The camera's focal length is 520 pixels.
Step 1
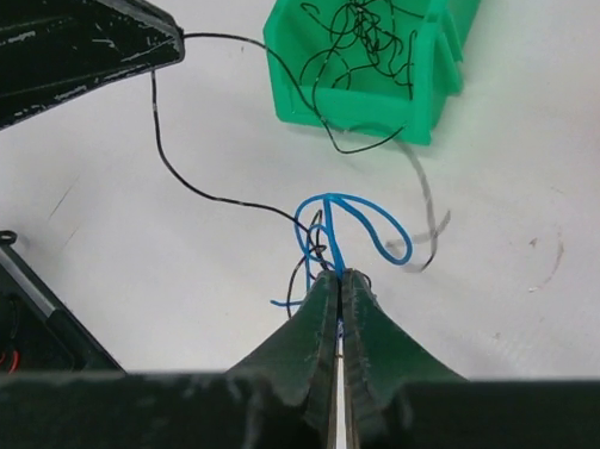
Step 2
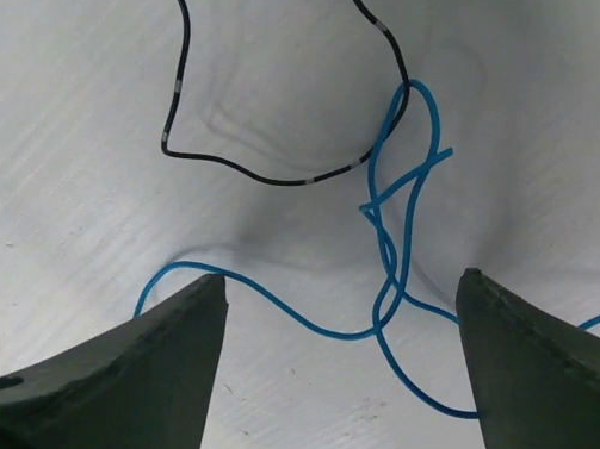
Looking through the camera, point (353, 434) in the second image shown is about one hundred eighty-five millimetres away.
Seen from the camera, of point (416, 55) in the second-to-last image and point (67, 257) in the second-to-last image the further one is point (67, 257) in the second-to-last image.
